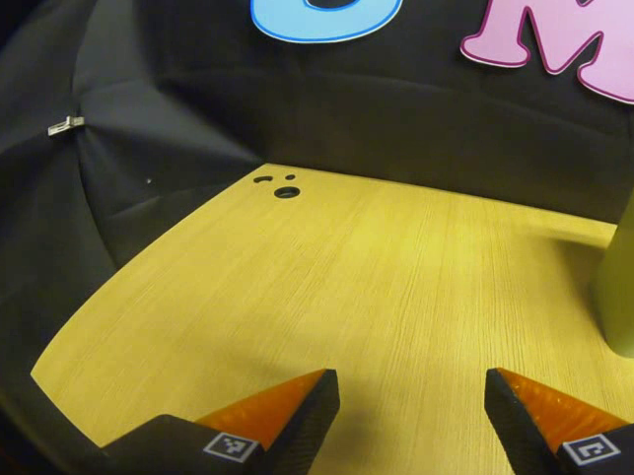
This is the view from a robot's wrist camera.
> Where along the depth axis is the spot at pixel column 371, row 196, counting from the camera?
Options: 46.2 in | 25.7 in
25.7 in
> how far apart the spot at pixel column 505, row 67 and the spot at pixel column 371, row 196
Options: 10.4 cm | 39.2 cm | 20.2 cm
39.2 cm
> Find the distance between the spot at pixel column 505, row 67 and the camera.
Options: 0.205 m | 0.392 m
0.392 m
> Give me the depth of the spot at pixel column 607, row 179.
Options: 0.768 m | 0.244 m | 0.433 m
0.433 m
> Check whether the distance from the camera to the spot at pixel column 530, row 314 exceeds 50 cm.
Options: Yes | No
No
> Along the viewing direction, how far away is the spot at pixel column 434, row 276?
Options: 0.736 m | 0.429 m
0.429 m
